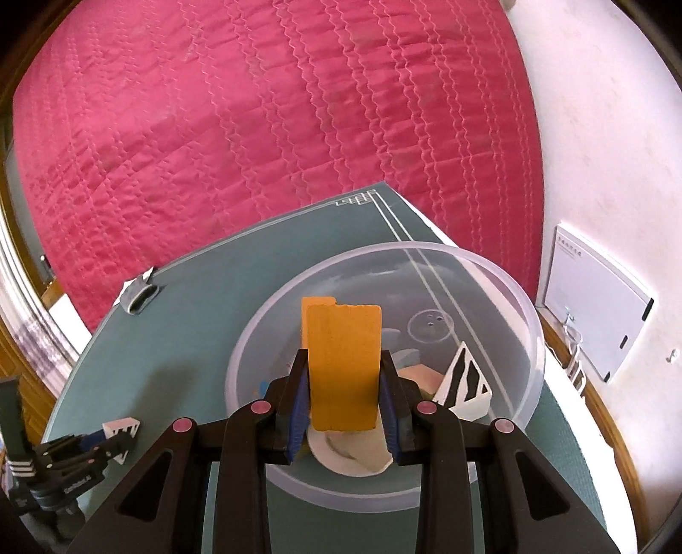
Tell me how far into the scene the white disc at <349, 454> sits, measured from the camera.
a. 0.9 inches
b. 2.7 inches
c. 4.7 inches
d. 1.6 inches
c

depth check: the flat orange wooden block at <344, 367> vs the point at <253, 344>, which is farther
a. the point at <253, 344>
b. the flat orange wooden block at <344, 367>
a

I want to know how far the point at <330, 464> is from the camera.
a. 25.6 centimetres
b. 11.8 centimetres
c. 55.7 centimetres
b

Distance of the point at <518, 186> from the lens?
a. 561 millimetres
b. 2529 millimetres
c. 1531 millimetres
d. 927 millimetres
a

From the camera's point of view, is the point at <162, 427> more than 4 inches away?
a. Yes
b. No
a

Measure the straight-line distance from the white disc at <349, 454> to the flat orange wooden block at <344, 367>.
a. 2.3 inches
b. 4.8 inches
a

